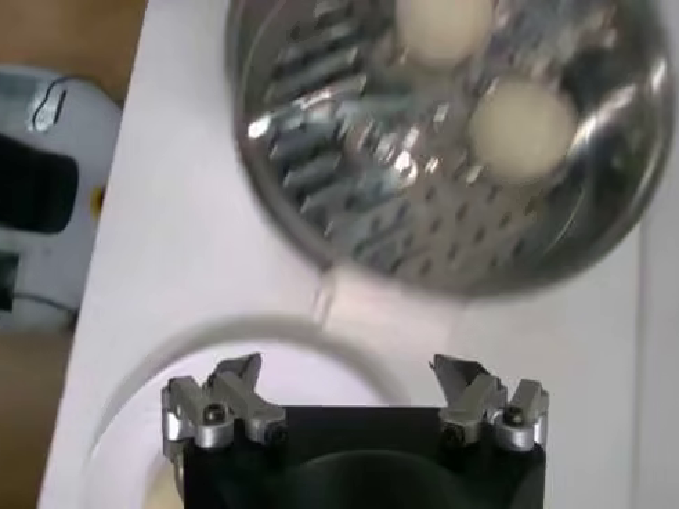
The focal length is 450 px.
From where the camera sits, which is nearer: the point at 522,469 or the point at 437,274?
the point at 522,469

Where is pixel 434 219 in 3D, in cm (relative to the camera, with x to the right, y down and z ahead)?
(7.2, -2.7, 34.5)

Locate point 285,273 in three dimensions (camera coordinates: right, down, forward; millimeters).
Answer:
(-57, 19, 471)

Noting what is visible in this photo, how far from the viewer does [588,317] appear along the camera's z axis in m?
0.508

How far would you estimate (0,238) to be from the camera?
89.2 centimetres

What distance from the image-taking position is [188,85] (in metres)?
0.483

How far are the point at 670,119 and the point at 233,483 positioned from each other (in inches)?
13.09

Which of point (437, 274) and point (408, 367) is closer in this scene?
point (437, 274)

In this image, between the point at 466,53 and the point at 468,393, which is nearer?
the point at 468,393

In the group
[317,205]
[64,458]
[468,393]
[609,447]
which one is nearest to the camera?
[468,393]

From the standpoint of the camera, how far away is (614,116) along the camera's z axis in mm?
321

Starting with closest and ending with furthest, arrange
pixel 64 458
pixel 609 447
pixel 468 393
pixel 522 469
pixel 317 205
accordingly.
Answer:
1. pixel 522 469
2. pixel 468 393
3. pixel 317 205
4. pixel 64 458
5. pixel 609 447

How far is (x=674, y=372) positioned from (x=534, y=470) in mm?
478

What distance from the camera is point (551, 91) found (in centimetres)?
32.0

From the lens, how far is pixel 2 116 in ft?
3.251

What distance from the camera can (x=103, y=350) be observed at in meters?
0.436

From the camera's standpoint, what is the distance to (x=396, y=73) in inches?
13.87

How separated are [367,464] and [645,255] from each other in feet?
1.706

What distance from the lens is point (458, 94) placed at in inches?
13.99

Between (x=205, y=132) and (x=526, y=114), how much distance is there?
0.319 metres

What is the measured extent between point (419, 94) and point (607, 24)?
0.449ft

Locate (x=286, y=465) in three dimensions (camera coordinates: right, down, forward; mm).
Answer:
(-16, 63, 135)

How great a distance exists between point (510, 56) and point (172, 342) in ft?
1.311
